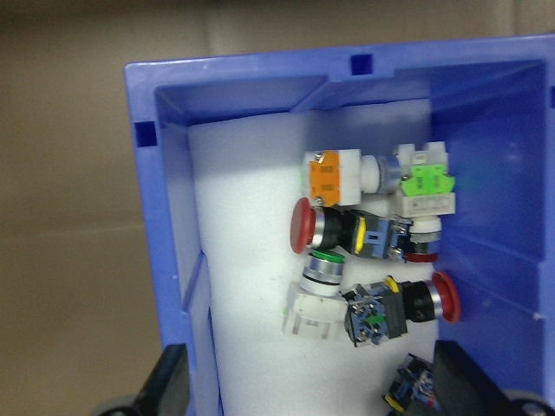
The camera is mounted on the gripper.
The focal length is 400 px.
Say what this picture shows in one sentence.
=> A blue plastic bin with a white lining holds several industrial push-button switches, seen from above between dark gripper fingers.
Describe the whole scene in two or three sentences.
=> A blue plastic bin with a white bottom sits on a brown surface. Inside it, several push-button switches with white or black bodies are grouped toward the right, some with red mushroom-shaped heads and one with a green ring. Dark gripper fingers show at the bottom edge of the view.
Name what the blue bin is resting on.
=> A brown surface
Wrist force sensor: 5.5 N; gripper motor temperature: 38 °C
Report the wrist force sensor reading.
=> 5.5 N
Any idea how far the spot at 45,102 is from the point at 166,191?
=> 0.175 m
